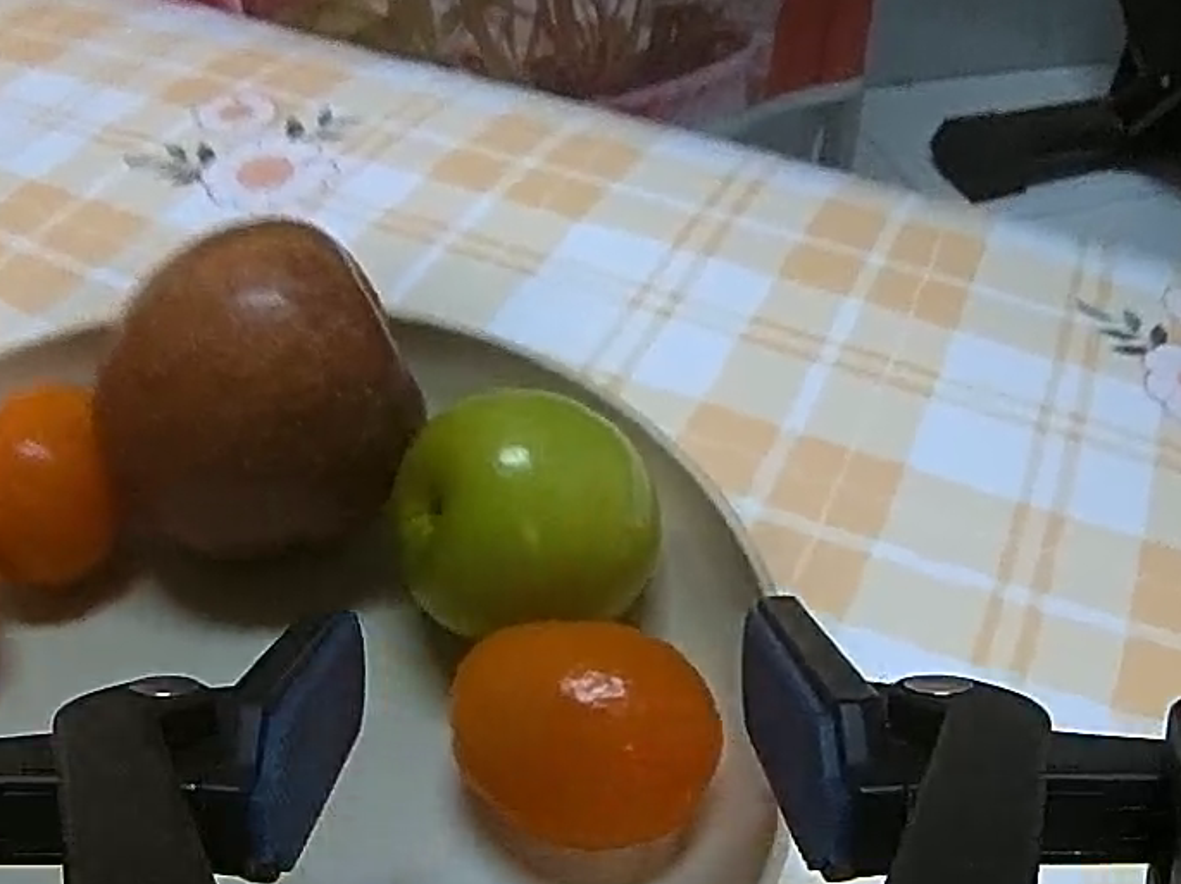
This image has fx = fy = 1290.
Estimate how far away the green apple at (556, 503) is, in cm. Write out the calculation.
Physical size ≈ 4.5 cm
Edge pixels: (393, 525), (653, 491)
Size in pixels = sqrt((653 - 393)^2 + (525 - 491)^2) = 262 px
Distance = focal length * physical size / size in pixels = 1290 * 4.5 / 262 = 22.2 cm
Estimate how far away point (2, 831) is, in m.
0.085
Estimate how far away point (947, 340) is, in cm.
31.4
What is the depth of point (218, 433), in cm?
21.7
